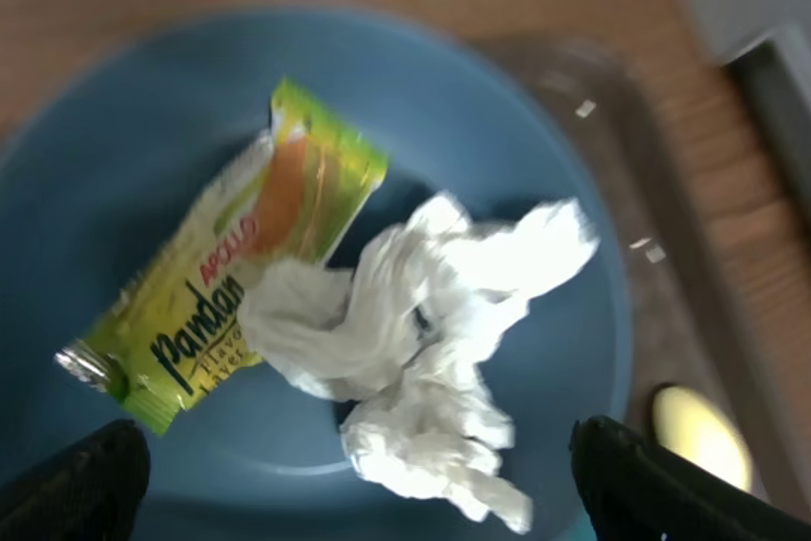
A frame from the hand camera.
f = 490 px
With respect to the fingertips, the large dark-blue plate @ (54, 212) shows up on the left side of the frame.
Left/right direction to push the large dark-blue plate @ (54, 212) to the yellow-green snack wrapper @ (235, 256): right.
